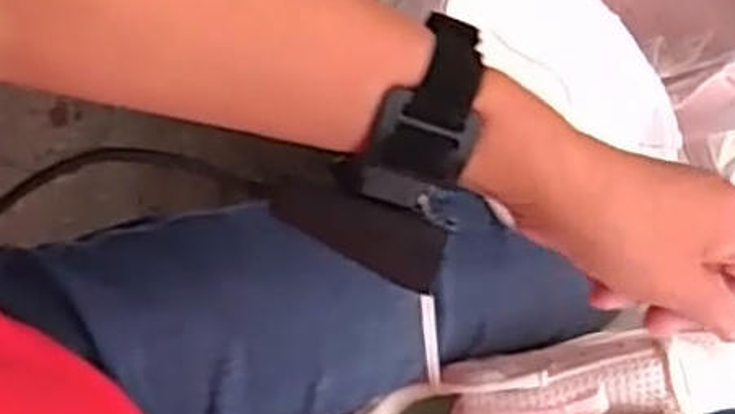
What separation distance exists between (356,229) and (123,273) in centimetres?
14.8

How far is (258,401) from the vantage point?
478 mm

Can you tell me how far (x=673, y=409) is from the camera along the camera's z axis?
1.485 ft

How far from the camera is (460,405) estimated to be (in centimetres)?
47.6

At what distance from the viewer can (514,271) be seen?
48.4 centimetres

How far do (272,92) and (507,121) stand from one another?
3.16 inches

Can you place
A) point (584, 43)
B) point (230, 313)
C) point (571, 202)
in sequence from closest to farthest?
point (571, 202) → point (230, 313) → point (584, 43)

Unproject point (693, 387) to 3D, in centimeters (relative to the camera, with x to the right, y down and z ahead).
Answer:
(15.0, 8.4, 45.5)

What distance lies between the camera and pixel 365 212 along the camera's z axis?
1.259 ft

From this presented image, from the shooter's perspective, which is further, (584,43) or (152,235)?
(584,43)

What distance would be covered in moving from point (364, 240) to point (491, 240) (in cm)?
11.3

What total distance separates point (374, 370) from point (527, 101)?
7.17 inches

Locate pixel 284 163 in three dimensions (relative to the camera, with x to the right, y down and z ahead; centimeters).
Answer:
(-3.0, -1.6, 38.5)

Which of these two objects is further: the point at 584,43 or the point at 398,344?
the point at 584,43

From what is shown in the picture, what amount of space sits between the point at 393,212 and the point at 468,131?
51 mm

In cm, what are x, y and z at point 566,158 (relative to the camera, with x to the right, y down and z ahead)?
(7.1, -1.7, 35.4)

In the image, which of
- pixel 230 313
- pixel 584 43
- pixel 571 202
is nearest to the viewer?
pixel 571 202

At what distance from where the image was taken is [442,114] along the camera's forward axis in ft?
1.123

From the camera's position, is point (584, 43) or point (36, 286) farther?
point (584, 43)

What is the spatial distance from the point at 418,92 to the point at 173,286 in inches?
7.42

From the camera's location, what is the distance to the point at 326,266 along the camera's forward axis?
0.475 meters

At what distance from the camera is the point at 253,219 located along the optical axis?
19.75 inches

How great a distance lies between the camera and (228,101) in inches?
13.75
